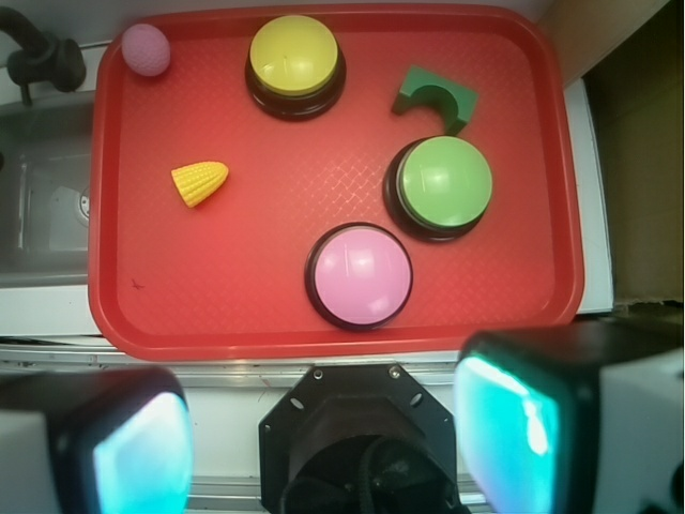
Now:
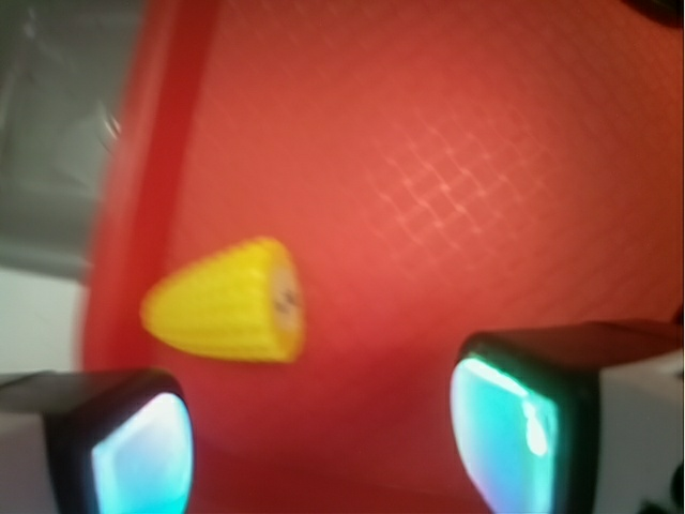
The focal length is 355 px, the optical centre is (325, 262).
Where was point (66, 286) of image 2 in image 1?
[58, 292]
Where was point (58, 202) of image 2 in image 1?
[48, 257]
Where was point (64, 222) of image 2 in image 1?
[53, 265]
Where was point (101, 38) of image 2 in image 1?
[53, 181]
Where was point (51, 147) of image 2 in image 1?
[40, 233]
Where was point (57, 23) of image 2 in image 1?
[30, 175]
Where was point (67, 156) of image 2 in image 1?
[49, 236]
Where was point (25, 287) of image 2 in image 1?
[38, 297]
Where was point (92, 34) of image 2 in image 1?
[49, 179]
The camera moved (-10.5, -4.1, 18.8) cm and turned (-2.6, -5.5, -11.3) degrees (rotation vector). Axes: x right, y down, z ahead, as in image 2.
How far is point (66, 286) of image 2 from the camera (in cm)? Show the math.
Match in image 1: (58, 292)
Lens distortion: too large to triangulate
Depth ≈ 13.2 cm
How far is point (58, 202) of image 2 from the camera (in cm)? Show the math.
Match in image 1: (48, 257)
Lens distortion: too large to triangulate
Depth ≈ 13.4 cm
